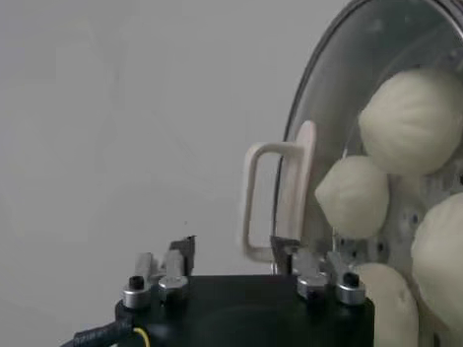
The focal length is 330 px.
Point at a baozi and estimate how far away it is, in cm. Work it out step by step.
Position in the image: (414, 111)
Endpoints: (405, 175), (417, 69)
Apparent size = √((417 − 405)² + (175 − 69)²) = 107 px
Physical size ≈ 7.3 cm
Distance from the camera = focal length × physical size / apparent size = 330 × 7.3 / 107 = 22.5 cm
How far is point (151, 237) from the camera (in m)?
0.540
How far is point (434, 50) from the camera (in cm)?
22.0
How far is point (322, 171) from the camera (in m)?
0.336
